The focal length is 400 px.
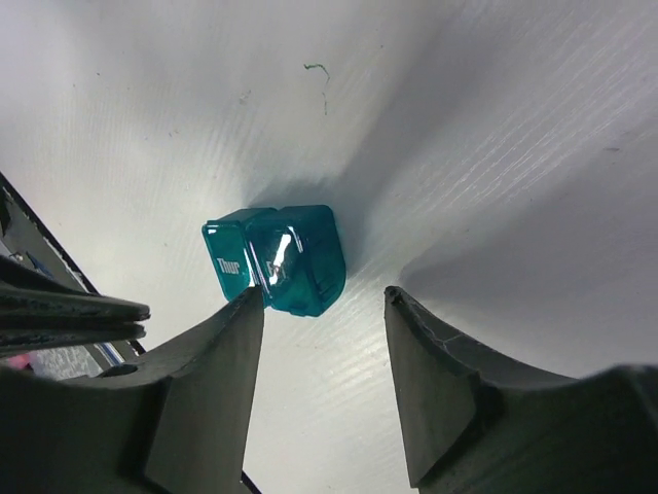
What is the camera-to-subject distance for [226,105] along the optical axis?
16.6cm

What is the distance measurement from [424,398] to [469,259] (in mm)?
56

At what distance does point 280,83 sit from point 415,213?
0.223 feet

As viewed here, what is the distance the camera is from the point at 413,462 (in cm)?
10.0

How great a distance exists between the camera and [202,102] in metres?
0.174

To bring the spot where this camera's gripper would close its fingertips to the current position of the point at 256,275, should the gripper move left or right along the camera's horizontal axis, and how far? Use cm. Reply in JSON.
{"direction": "left", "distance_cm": 2.6}

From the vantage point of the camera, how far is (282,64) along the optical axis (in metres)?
0.141

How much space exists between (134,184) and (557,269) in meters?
0.226

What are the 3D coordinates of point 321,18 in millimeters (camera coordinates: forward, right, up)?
(125, -2, 72)

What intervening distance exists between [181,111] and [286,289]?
0.332 ft

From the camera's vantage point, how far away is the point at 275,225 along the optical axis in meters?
0.139

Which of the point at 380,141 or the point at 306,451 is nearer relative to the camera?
the point at 380,141

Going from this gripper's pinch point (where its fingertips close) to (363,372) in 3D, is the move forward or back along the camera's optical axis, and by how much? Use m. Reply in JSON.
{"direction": "forward", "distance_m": 0.037}

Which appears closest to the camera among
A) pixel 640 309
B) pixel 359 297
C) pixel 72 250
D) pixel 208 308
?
pixel 640 309

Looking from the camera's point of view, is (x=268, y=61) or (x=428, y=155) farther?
(x=268, y=61)

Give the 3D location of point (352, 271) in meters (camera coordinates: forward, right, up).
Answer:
(0.163, 0.009, -0.009)

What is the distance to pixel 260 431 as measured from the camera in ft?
0.920

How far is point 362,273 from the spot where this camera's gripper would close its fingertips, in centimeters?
2.0

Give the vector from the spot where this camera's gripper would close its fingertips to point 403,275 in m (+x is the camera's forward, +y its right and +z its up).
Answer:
(-0.001, 0.029, 0.007)

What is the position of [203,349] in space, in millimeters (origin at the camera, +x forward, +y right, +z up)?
(87, -27, -22)

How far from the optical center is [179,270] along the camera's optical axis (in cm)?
25.1

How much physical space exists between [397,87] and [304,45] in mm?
37

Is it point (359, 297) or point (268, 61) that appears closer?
point (268, 61)

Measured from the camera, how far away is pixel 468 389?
62mm

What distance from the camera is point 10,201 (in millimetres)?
393

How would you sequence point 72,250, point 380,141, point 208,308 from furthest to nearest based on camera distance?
point 72,250 > point 208,308 > point 380,141

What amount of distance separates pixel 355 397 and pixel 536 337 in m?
0.100
